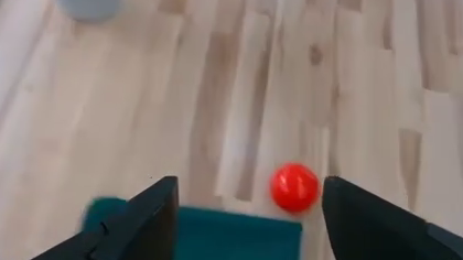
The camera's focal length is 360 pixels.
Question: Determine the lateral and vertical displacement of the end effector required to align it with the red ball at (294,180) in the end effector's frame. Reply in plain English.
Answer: It's 6.8 cm to the right and 13.3 cm down in the gripper's frame.

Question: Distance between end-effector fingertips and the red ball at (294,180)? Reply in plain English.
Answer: approx 30.6 cm

